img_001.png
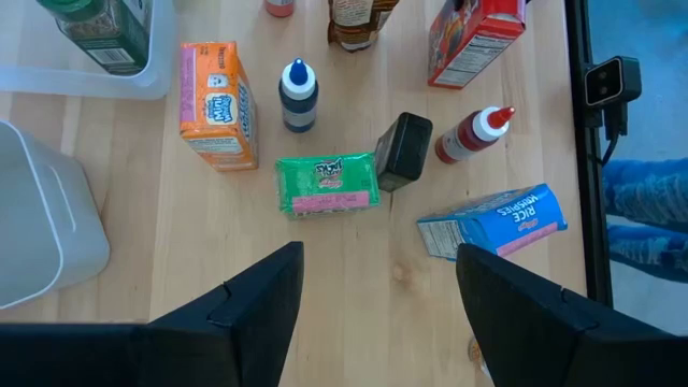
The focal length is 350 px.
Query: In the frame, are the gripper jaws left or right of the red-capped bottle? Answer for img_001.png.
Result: Left.
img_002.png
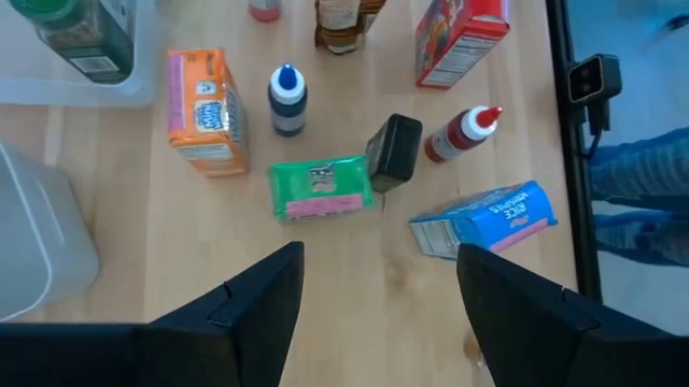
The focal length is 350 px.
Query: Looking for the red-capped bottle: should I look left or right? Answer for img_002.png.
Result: Right.
